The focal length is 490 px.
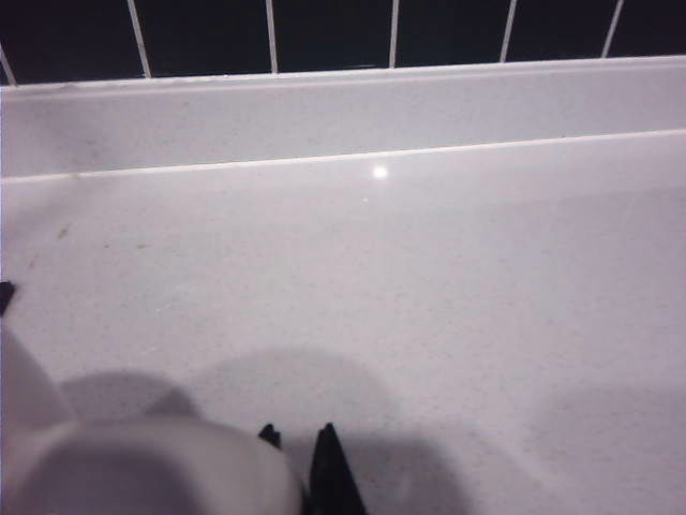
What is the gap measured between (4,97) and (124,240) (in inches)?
4.65

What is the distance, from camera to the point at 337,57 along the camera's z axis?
315mm

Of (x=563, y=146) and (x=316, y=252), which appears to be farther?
(x=563, y=146)

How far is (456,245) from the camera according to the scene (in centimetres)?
26.5

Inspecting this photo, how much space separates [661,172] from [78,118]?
37.9cm

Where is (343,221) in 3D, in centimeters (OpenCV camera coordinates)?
(-0.3, -2.0, 28.2)

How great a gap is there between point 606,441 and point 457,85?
0.770 ft

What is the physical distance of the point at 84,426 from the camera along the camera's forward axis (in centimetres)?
17.2

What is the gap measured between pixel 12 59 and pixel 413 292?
0.27 meters

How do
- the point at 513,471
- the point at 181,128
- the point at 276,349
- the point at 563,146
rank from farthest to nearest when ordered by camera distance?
the point at 563,146, the point at 181,128, the point at 276,349, the point at 513,471

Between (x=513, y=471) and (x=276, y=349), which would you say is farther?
(x=276, y=349)

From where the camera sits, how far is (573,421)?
18.0 cm

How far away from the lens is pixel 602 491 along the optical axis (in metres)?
0.16

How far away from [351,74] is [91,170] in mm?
178

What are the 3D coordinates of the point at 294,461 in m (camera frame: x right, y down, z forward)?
(-0.019, 0.070, 0.166)

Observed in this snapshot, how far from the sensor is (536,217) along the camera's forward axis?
0.29 meters

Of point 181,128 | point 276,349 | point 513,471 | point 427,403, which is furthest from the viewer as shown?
point 181,128

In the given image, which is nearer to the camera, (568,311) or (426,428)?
(426,428)

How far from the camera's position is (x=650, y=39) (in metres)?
0.34

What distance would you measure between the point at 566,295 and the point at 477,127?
157 mm

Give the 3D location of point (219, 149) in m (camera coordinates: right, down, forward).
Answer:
(-0.086, -0.070, 0.322)

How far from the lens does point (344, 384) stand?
19.1 centimetres

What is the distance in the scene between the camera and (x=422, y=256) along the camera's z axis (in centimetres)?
25.7
